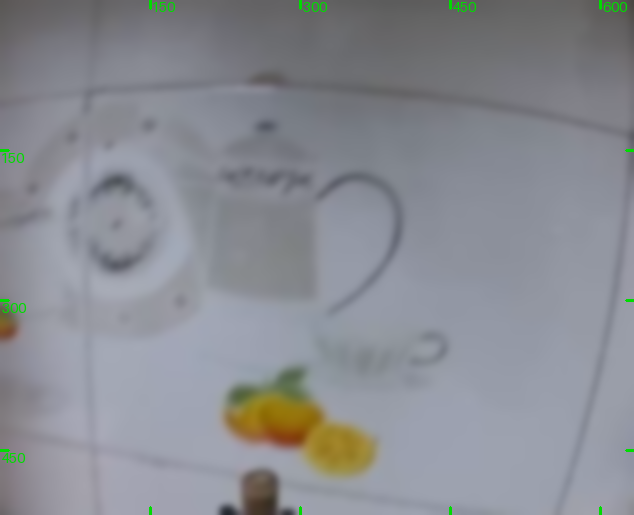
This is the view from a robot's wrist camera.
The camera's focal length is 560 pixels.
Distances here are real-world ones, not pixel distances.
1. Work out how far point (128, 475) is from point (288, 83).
About 28.6 cm
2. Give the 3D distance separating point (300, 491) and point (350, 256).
About 15.7 cm
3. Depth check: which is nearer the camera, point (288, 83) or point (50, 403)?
Point (288, 83)
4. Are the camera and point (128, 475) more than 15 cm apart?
Yes
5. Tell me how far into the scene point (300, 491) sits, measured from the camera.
About 34.2 cm
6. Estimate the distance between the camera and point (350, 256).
About 31.9 cm
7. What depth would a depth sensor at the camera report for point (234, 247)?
About 32.8 cm
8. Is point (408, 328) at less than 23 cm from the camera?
No
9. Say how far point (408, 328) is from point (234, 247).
About 11.2 cm
